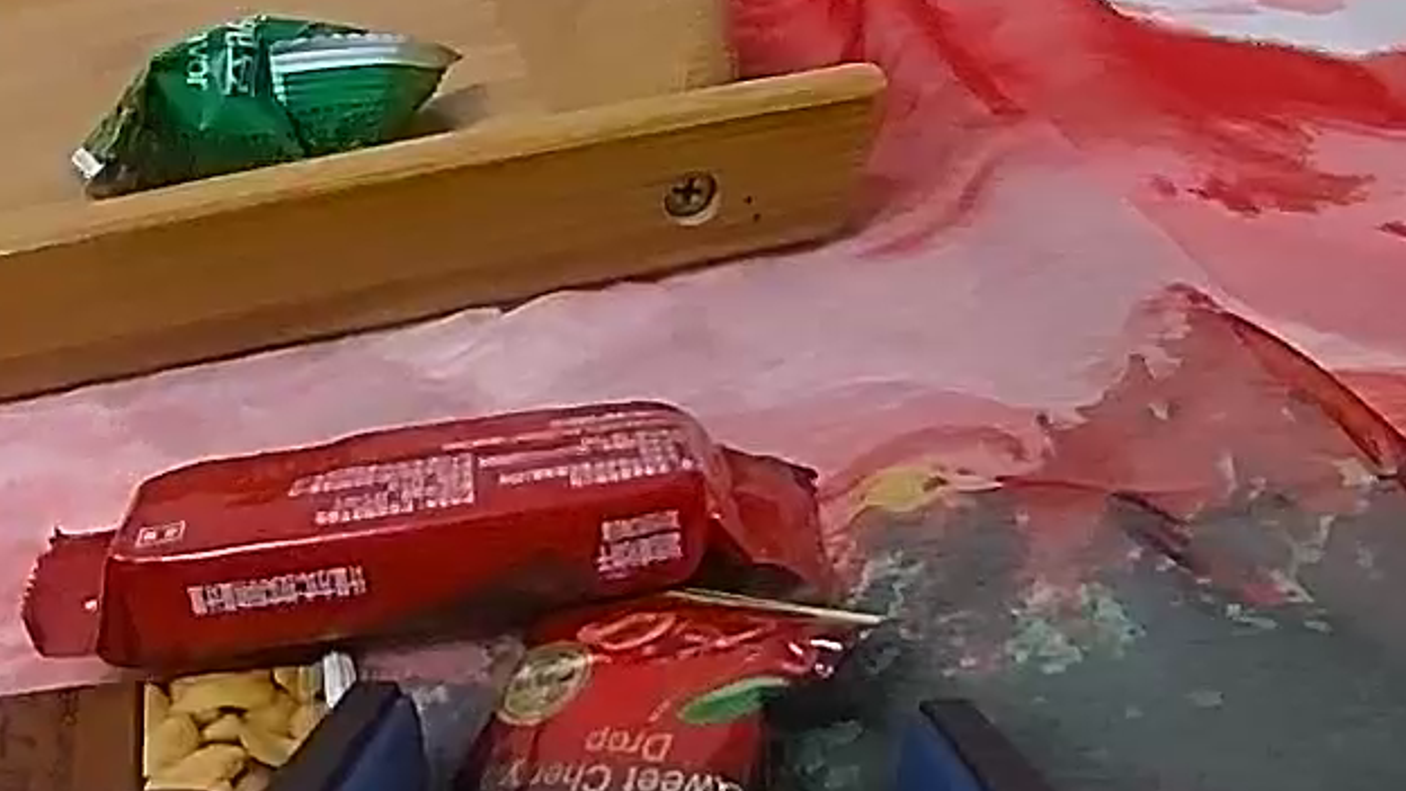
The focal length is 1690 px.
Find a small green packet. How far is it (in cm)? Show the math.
Position in the image: (246, 93)
Opposite edges: (99, 123), (454, 52)
Apparent span = sqrt((454 - 99)^2 + (123 - 52)^2) = 362 px
Physical span: about 6.0 cm
Depth = focal length * physical span / apparent span = 1690 * 6.0 / 362 = 28.0 cm
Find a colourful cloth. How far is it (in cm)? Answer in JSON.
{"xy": [1400, 460], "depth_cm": 18.7}
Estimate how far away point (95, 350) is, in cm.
23.9
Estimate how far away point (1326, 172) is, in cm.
27.7
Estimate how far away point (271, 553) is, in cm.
18.2
